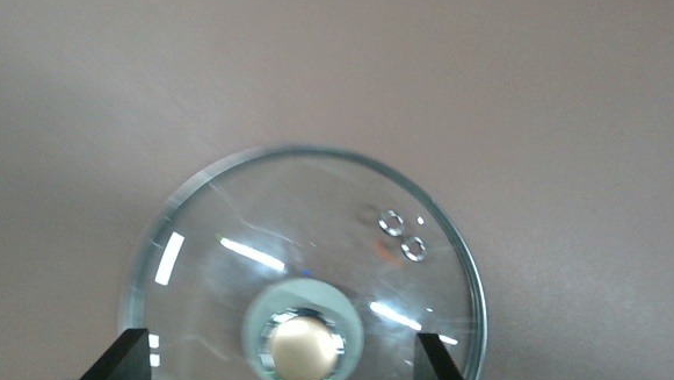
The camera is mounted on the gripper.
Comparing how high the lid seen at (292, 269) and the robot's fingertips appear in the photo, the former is higher.
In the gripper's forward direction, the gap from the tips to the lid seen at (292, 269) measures 142 mm.
